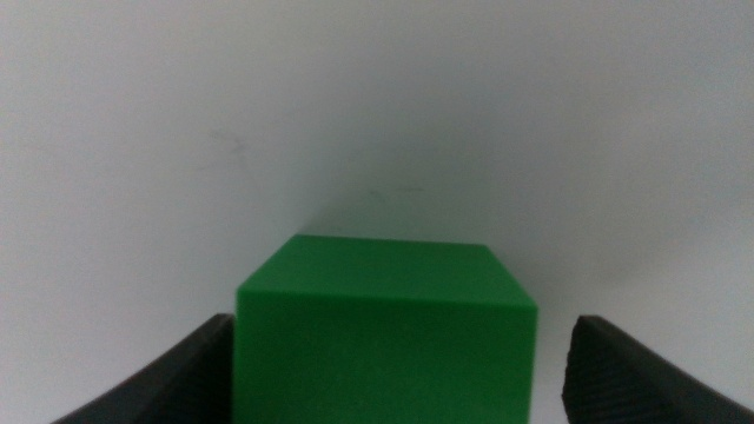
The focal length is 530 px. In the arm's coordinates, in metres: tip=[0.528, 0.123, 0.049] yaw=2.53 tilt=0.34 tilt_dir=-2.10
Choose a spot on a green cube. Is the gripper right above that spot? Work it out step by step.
Green cube: pixel (388, 330)
Spot straight below the gripper: (401, 358)
Offset right in the image ≈ -0.003 m
Offset up in the image ≈ 0.013 m
Image right, in the arm's axes = (cos(yaw), sin(yaw)) = (cos(2.53), sin(2.53)) = (-0.819, 0.574)
Image up, in the arm's axes = (-sin(yaw), cos(yaw)) = (-0.574, -0.819)
Move = offset right × image right + offset up × image up = -0.003 × (-0.819, 0.574) + 0.013 × (-0.574, -0.819) = (-0.005, -0.012) m
New position = tip + move = (0.528, 0.123) + (-0.005, -0.012) = (0.523, 0.111) m
Distance to move = √((-0.005)² + (-0.012)²) = 0.013 m
Lined up (within 0.02 m)? 0.013 < 0.02, so yes
